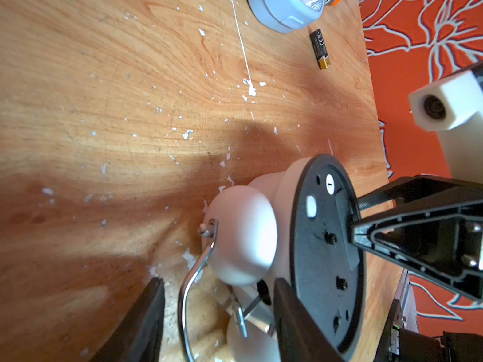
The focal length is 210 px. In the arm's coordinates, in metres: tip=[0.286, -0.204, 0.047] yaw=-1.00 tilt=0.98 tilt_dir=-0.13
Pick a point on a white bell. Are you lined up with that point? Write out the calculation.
White bell: at (241, 236)
Going straight down, the gripper lands at: (188, 276)
Error right in the image ≈ 0.004 m
Error up in the image ≈ 0.023 m
Image right, in the arm's axes = (cos(yaw), sin(yaw)) = (cos(-1.00), sin(-1.00)) = (0.540, -0.841)
Image up, in the arm's axes = (-sin(yaw), cos(yaw)) = (0.841, 0.540)
Move = error right * image right + error up * image up = 0.004 * (0.540, -0.841) + 0.023 * (0.841, 0.540) = (0.022, 0.009) m
Target = tip + move = (0.286, -0.204) + (0.022, 0.009) = (0.308, -0.195) m
Length of the move = sqrt(0.022^2 + 0.009^2) = 0.024 m
Lined up (within 0.02 m)? 0.024 >= 0.02, so no
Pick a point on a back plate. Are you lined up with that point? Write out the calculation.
Back plate: at (324, 264)
Going straight down, the gripper lands at: (188, 276)
Error right in the image ≈ 0.052 m
Error up in the image ≈ 0.007 m
Image right, in the arm's axes = (cos(yaw), sin(yaw)) = (cos(-1.00), sin(-1.00)) = (0.540, -0.841)
Image up, in the arm's axes = (-sin(yaw), cos(yaw)) = (0.841, 0.540)
Move = error right * image right + error up * image up = 0.052 * (0.540, -0.841) + 0.007 * (0.841, 0.540) = (0.034, -0.040) m
Target = tip + move = (0.286, -0.204) + (0.034, -0.040) = (0.320, -0.244) m
Length of the move = sqrt(0.034^2 + (-0.040)^2) = 0.052 m
Lined up (within 0.02 m)? 0.052 >= 0.02, so no
